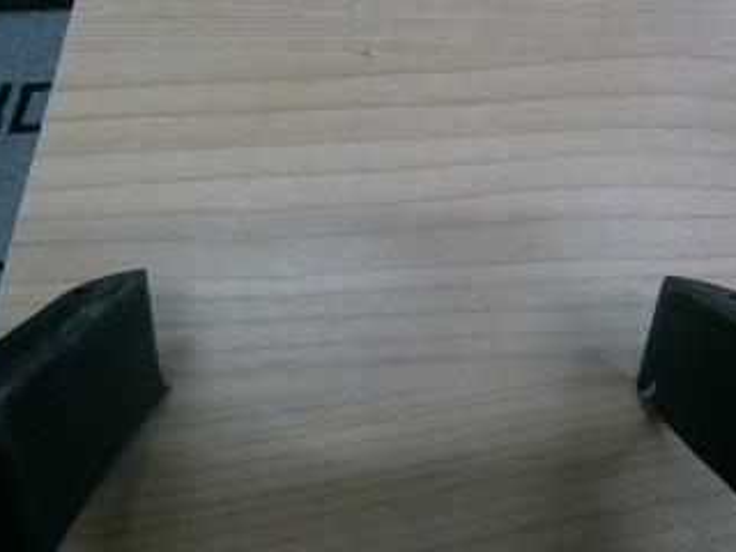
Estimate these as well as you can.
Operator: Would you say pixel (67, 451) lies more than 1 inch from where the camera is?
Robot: yes
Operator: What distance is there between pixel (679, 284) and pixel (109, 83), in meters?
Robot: roughly 0.135 meters
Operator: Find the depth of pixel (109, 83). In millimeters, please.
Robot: roughly 127 millimeters
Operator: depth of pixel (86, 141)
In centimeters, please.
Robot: roughly 11.9 centimeters
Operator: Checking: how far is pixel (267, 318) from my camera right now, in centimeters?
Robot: roughly 10.3 centimeters
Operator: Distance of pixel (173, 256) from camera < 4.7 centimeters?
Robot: no
